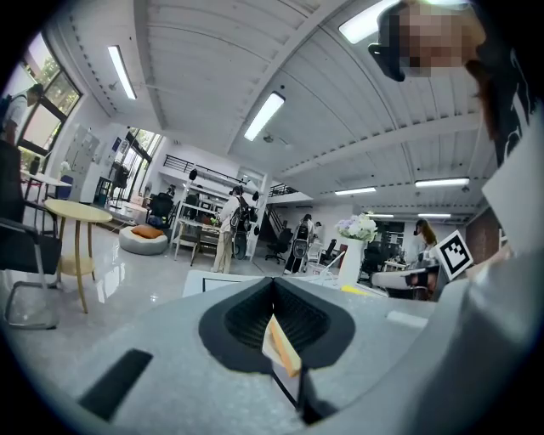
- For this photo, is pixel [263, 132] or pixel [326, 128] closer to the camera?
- pixel [326, 128]
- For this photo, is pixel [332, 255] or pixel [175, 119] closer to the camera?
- pixel [175, 119]
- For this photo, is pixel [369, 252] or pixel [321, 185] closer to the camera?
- pixel [369, 252]
